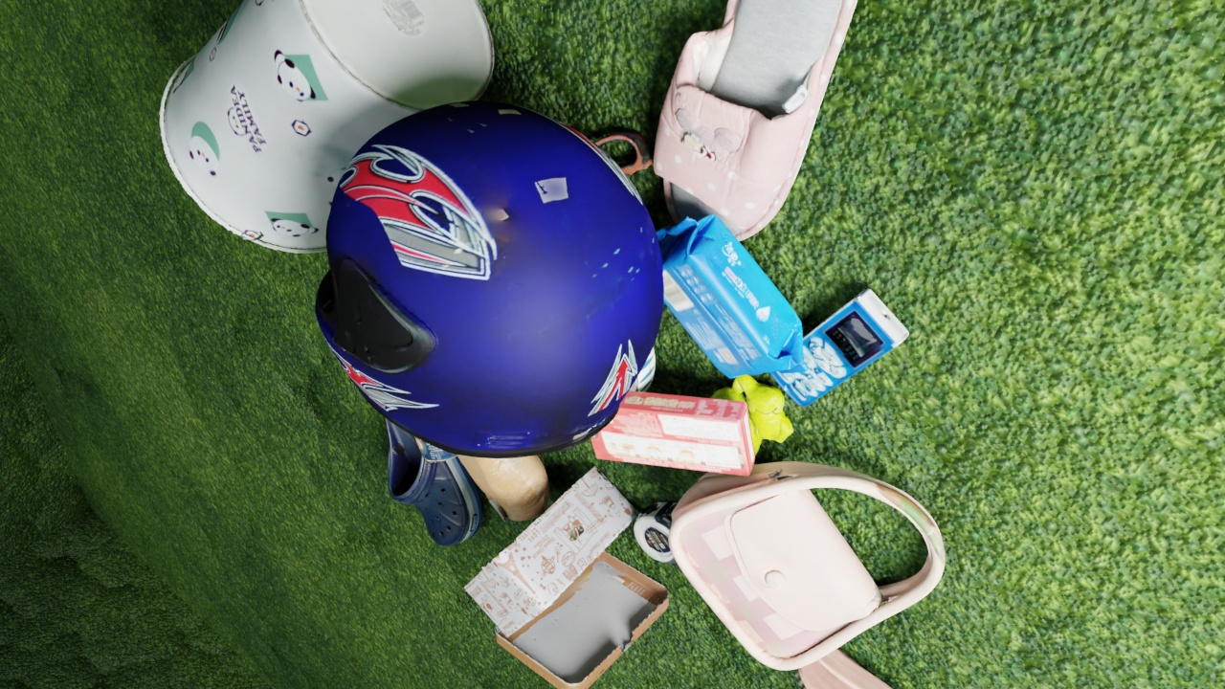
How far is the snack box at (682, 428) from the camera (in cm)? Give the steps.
Endpoints: (592, 437), (754, 457)
Real span ≈ 15.0 cm
Span in pixels = sqrt((754 - 592)^2 + (457 - 437)^2) = 163 px
Focal length ≈ 880 px
Distance from the camera = focal length * real span / span in pixels = 880 * 15.0 / 163 = 81.0 cm
